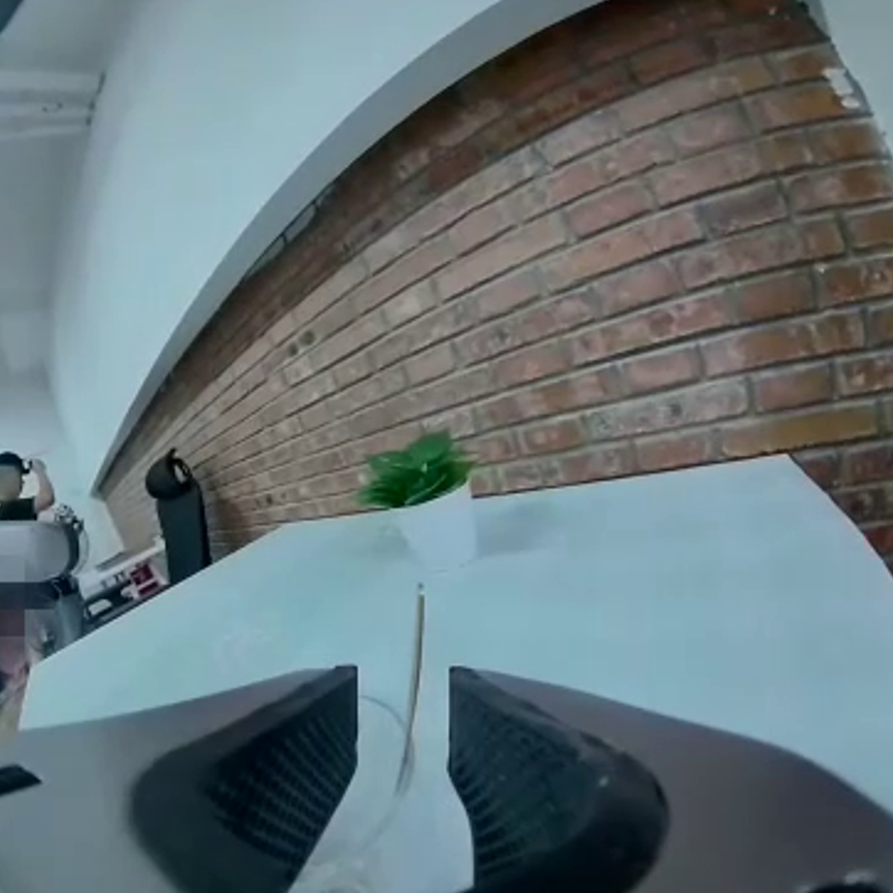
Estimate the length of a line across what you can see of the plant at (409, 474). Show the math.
Real span ≈ 14.2 cm
Edges: (358, 496), (463, 453)
Apparent span = sqrt((463 - 358)^2 + (496 - 453)^2) = 113 px
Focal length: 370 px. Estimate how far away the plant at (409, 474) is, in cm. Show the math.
Distance from the camera = focal length * real span / apparent span = 370 * 14.2 / 113 = 46.5 cm
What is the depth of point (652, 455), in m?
0.49
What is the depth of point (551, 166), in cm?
41.3
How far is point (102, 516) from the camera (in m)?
3.25
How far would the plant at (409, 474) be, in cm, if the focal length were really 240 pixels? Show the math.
Distance from the camera = focal length * real span / apparent span = 240 * 14.2 / 113 = 30.2 cm
